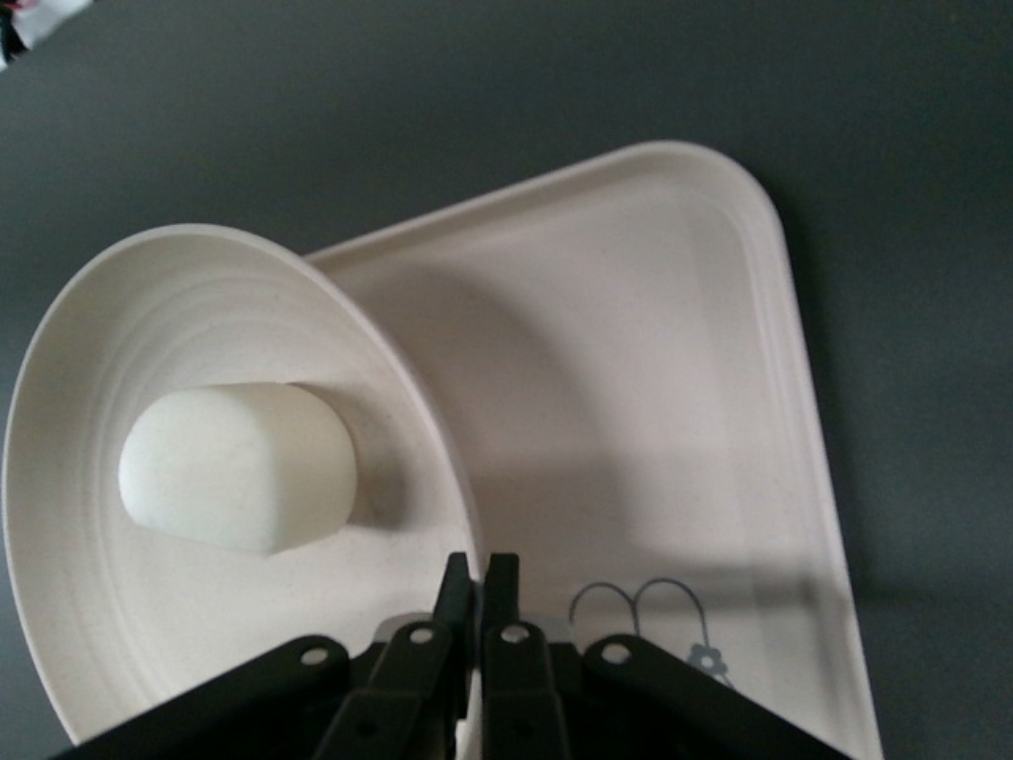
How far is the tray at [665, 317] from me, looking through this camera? 17.5 cm
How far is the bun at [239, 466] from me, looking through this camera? 15.7 cm
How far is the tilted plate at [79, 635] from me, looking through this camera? 22.2 cm
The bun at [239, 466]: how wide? 4.4 cm
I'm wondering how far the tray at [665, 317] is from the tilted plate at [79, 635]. 23.5 cm
